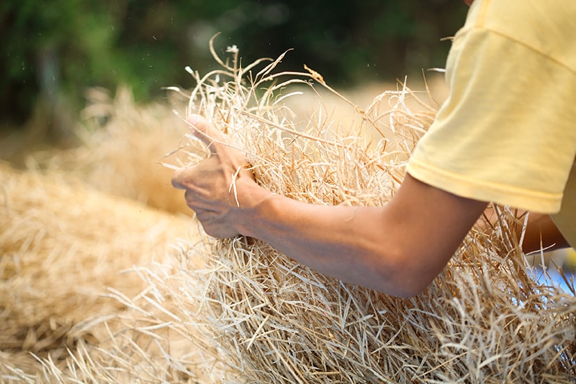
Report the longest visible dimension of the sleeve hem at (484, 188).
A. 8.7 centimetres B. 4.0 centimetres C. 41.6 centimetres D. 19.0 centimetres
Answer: D
